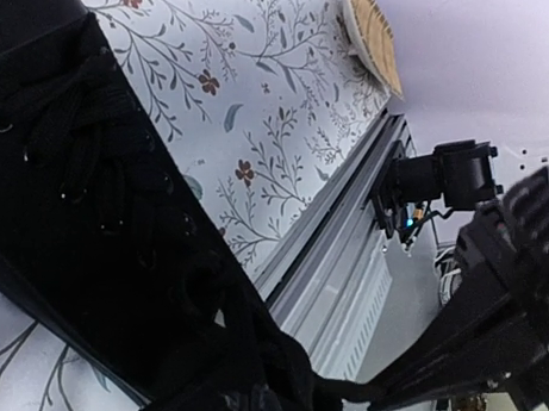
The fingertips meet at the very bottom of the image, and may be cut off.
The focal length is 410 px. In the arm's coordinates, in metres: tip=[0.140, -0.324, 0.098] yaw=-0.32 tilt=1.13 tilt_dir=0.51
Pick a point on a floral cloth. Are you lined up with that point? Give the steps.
Floral cloth: pixel (218, 11)
Where the gripper would land if it went straight down: (64, 365)
Gap right in the image ~ 0.084 m
Gap up in the image ~ 0.231 m
Image right, in the arm's axes = (cos(yaw), sin(yaw)) = (cos(-0.32), sin(-0.32)) = (0.949, -0.315)
Image up, in the arm's axes = (-sin(yaw), cos(yaw)) = (0.315, 0.949)
Move = gap right * image right + gap up * image up = 0.084 * (0.949, -0.315) + 0.231 * (0.315, 0.949) = (0.152, 0.193) m
Target = tip + move = (0.140, -0.324) + (0.152, 0.193) = (0.292, -0.131) m
Length of the move = sqrt(0.152**2 + 0.193**2) = 0.246 m
Lined up (within 0.02 m)? 0.246 >= 0.02, so no
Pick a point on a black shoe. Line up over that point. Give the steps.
Black shoe: pixel (43, 168)
Where the gripper would land if it went straight down: (64, 365)
Gap right in the image ~ -0.034 m
Gap up in the image ~ 0.066 m
Image right, in the arm's axes = (cos(yaw), sin(yaw)) = (cos(-0.32), sin(-0.32)) = (0.949, -0.315)
Image up, in the arm's axes = (-sin(yaw), cos(yaw)) = (0.315, 0.949)
Move = gap right * image right + gap up * image up = -0.034 * (0.949, -0.315) + 0.066 * (0.315, 0.949) = (-0.011, 0.073) m
Target = tip + move = (0.140, -0.324) + (-0.011, 0.073) = (0.129, -0.251) m
Length of the move = sqrt((-0.011)**2 + 0.073**2) = 0.074 m
Lined up before moving (within 0.02 m)? 0.074 >= 0.02, so no
